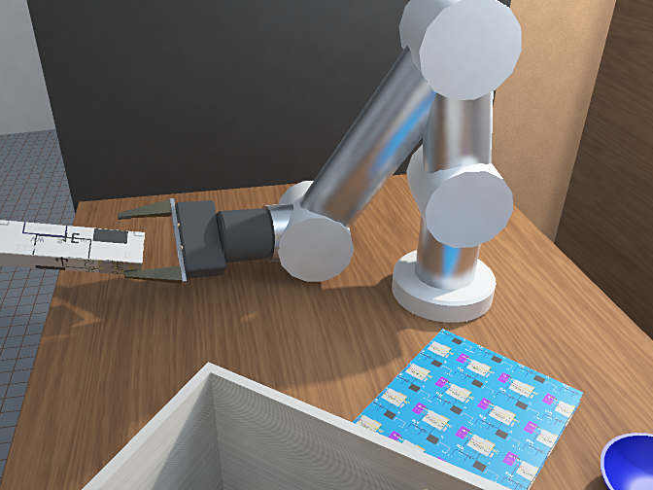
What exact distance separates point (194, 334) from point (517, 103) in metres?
1.191

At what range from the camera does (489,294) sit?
79.9 cm

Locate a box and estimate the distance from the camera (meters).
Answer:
(64, 247), 0.724 meters

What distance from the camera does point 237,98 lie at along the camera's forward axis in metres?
1.027

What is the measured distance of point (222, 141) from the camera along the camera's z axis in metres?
1.060

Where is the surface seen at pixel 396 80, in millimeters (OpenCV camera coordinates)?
(78, -184, 682)

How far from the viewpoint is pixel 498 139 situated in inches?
65.69

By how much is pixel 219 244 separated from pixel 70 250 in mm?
186

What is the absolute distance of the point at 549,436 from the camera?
0.626 metres

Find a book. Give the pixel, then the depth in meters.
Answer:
[474, 410], 0.652 meters

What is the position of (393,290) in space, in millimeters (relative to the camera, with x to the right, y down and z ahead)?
(91, 62, 840)

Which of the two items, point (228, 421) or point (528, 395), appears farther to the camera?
point (528, 395)

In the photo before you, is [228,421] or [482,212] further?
[482,212]

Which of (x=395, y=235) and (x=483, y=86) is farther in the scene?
(x=395, y=235)

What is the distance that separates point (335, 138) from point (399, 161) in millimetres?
376

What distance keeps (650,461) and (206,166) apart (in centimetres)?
78.9

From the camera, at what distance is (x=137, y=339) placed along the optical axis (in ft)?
2.466

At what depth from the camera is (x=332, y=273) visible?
0.843 metres

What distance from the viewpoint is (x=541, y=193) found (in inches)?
70.67
